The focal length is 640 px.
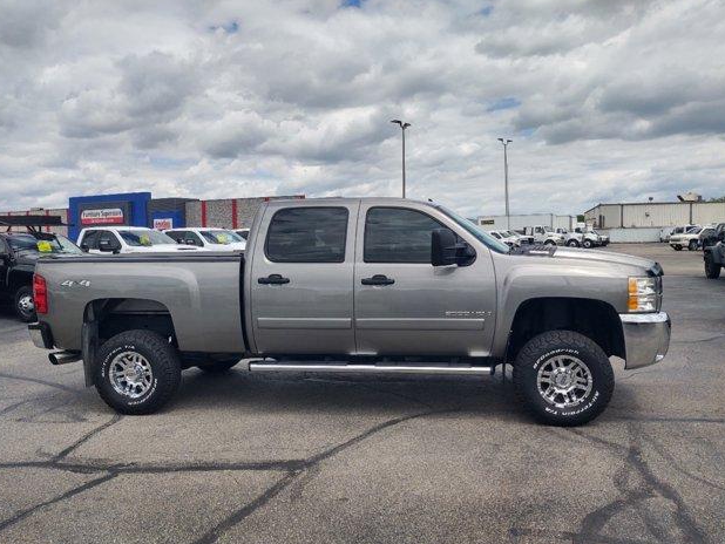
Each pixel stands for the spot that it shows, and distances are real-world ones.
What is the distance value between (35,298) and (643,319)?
5.17 meters

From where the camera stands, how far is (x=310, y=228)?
17.9 feet

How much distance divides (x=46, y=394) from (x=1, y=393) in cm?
49

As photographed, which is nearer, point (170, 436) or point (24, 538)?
point (24, 538)

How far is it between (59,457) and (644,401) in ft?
15.9

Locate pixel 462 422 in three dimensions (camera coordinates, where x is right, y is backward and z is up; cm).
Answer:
(81, -519, -122)

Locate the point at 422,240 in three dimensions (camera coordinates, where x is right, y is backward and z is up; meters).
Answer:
(0.50, -5.28, 0.26)

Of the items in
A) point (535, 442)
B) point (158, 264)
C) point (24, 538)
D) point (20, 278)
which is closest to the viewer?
point (24, 538)

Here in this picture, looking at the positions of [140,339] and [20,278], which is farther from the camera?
[20,278]

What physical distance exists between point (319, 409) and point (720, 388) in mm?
3870

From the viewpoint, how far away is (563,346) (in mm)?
4981

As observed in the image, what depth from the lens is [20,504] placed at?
12.2 ft

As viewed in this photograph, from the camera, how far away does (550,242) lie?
1915 inches

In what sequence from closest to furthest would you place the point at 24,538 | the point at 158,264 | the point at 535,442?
the point at 24,538 → the point at 535,442 → the point at 158,264

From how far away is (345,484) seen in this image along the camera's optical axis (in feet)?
13.0

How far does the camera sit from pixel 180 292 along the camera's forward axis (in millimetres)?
5448

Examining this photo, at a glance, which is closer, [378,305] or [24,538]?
[24,538]

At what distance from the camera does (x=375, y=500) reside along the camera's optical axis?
12.2ft

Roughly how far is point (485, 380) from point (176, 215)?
3791 cm

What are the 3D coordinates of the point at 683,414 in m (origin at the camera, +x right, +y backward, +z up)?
(2.68, -5.35, -1.19)

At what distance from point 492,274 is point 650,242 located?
65311 mm

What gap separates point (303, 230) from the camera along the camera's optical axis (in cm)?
547

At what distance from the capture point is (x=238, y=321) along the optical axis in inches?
212
